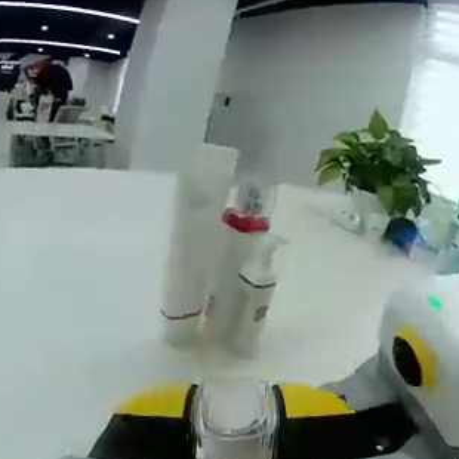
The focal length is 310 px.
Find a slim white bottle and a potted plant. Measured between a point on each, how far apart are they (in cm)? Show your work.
Slim white bottle: pixel (255, 279), depth ~ 26.9 cm
Potted plant: pixel (378, 162), depth ~ 82.8 cm
Difference in the image plane ~ 49.3 cm
Depth difference = 82.8 - 26.9 = 55.9 cm
Distance = sqrt(difference in the image plane**2 + depth difference**2) = sqrt(49.3**2 + 55.9**2) = 74.5 cm
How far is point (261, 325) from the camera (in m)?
0.290
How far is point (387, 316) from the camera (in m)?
0.115
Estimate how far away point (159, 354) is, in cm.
27.1
